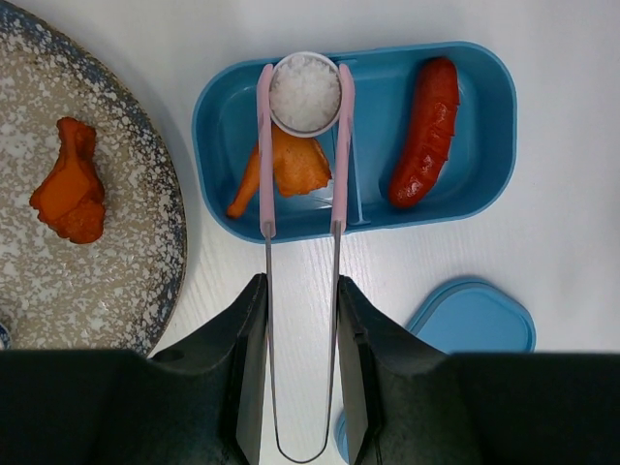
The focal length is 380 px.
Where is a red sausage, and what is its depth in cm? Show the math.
Location: (426, 130)
Edges: (409, 207), (448, 58)
Size in the image = √((448 − 409)² + (207 − 58)²) = 154 px
True size ≈ 9.3 cm
Distance from the camera = focal length × true size ÷ size in the image = 380 × 9.3 ÷ 154 = 22.9 cm
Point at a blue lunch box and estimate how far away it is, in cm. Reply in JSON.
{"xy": [488, 183], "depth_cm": 24.5}
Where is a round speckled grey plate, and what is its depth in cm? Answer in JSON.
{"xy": [116, 253], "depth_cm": 25.0}
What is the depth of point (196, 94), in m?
0.240
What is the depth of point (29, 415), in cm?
3.1
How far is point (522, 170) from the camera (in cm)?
27.4
